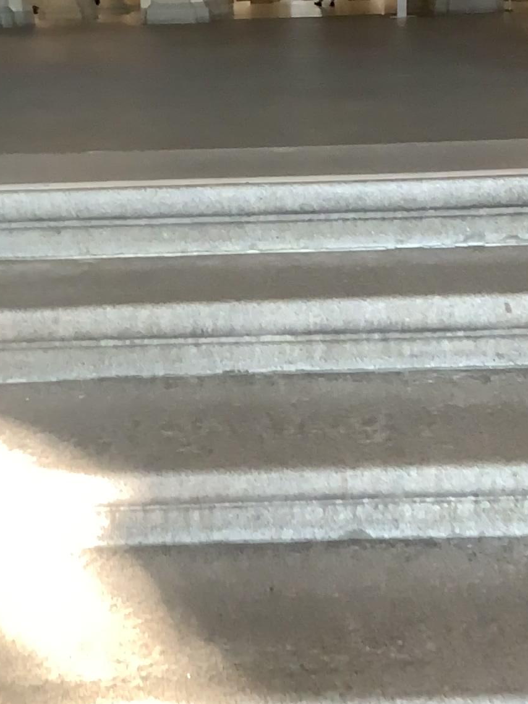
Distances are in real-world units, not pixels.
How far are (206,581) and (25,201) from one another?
886mm

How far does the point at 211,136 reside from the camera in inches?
97.3

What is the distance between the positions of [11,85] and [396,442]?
109 inches

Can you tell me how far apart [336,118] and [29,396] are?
4.56 ft

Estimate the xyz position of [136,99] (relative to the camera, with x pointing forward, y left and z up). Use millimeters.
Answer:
(3231, 422, 834)

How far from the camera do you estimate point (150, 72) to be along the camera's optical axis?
3.97 meters

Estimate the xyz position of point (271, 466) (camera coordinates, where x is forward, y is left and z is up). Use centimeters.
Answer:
(146, -1, -16)

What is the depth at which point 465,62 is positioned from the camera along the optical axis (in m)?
3.91

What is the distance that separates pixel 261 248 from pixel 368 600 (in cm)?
77

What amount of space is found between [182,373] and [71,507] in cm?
32

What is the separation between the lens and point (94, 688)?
1.25 meters

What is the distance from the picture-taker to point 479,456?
57.3 inches

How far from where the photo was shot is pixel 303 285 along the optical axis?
177 cm

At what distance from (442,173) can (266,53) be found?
8.97 feet

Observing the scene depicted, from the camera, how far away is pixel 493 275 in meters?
1.75

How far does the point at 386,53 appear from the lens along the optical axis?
14.2ft

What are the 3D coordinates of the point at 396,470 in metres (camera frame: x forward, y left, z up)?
(1.44, -0.19, -0.17)

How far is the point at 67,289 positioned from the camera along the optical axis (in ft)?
5.78
